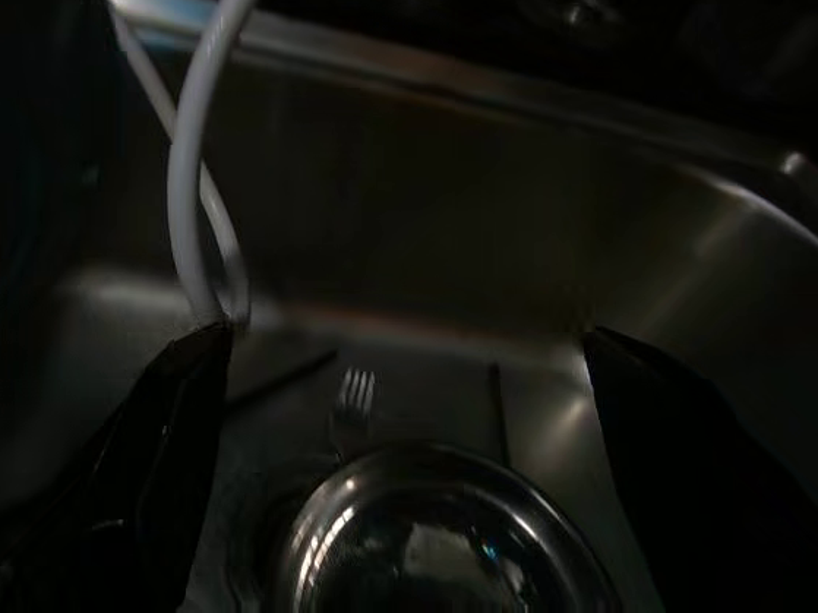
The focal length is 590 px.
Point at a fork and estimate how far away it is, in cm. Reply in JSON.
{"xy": [350, 414], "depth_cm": 41.4}
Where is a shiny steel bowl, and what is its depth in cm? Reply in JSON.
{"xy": [422, 525], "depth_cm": 31.8}
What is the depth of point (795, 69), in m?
0.357
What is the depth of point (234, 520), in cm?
35.4
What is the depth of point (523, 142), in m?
0.350
